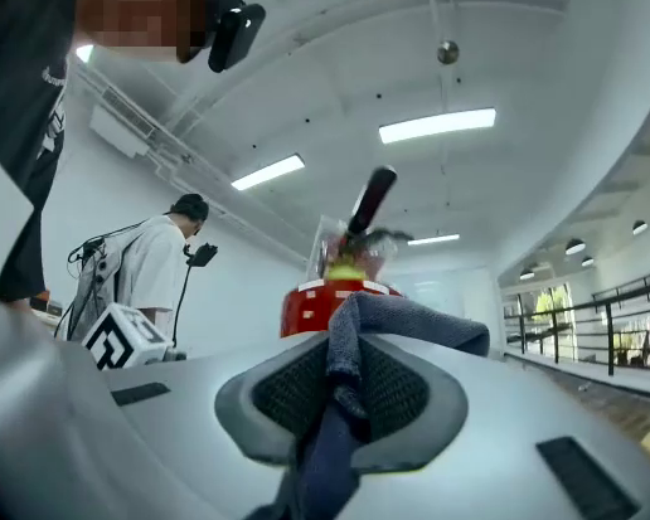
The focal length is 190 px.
What's the z-distance of point (461, 285) from the camera? (Unit: m) -> 4.45m
how much further is point (316, 186) than point (359, 360) from the cam
(Unit: m) -> 3.91m
What is the distance between the camera and point (209, 111)? (Unit: m) -> 2.02m
